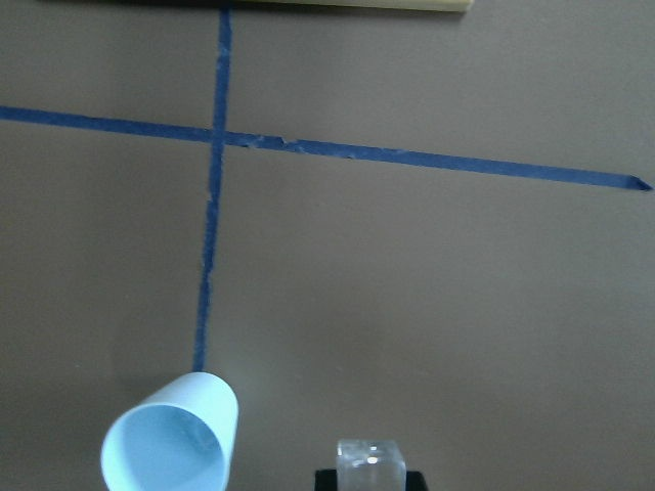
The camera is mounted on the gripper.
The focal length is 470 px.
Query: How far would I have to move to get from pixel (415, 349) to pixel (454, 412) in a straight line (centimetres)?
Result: Straight line: 5.8 centimetres.
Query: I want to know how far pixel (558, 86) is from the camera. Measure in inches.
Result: The camera is 13.3 inches from pixel (558, 86).
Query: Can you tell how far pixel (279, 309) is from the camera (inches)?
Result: I'd say 14.1 inches.
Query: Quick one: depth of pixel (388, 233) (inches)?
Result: Pixel (388, 233) sits about 13.8 inches away.
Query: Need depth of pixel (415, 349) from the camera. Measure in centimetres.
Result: The camera is 35.7 centimetres from pixel (415, 349).
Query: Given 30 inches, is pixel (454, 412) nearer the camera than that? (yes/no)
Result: yes
